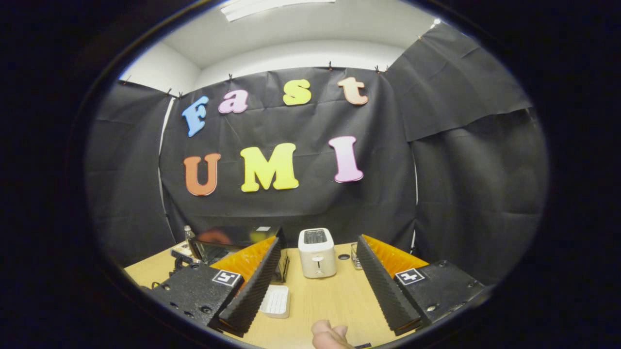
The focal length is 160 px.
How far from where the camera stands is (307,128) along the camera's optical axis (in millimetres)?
931

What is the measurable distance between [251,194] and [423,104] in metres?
1.19

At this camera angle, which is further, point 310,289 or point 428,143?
point 428,143

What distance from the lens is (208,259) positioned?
1.430 ft

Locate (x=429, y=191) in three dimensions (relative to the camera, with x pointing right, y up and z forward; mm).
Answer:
(673, -88, 718)

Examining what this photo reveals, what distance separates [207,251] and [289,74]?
133.7 cm

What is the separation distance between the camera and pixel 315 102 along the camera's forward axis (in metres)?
0.94

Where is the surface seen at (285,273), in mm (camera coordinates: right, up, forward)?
(-100, -403, 477)

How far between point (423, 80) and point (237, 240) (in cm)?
125.2

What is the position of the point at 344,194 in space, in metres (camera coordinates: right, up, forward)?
(0.184, -0.104, 0.886)

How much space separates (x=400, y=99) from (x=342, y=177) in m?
0.75

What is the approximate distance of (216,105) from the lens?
893 mm

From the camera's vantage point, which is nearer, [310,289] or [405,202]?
[310,289]

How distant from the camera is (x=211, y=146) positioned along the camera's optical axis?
2.895 feet

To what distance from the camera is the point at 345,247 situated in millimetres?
738

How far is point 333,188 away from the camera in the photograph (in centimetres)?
88.8

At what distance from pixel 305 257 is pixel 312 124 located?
2.723 feet

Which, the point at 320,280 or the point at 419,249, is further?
the point at 419,249

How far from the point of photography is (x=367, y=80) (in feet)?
3.00

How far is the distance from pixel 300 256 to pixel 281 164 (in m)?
0.62

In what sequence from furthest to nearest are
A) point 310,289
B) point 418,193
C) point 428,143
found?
1. point 418,193
2. point 428,143
3. point 310,289

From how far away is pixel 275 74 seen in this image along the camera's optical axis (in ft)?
3.07

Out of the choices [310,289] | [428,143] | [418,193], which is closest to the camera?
[310,289]
